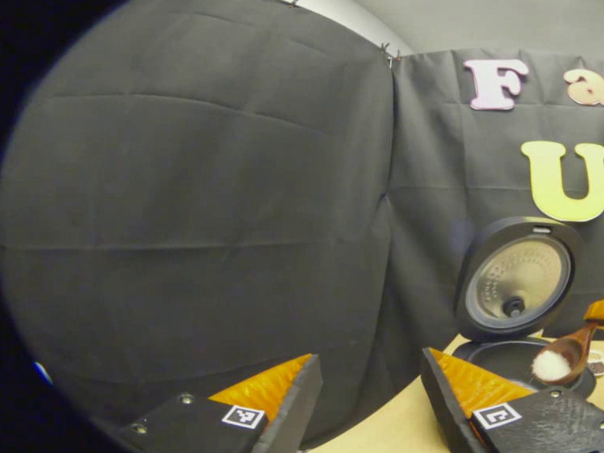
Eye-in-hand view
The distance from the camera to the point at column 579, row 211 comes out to 440 mm.
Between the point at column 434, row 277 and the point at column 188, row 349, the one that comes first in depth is the point at column 188, row 349.
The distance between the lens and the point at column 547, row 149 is 529 mm.
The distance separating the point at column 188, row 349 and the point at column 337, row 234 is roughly 592 mm.
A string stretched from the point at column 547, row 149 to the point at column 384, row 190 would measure 675 mm.
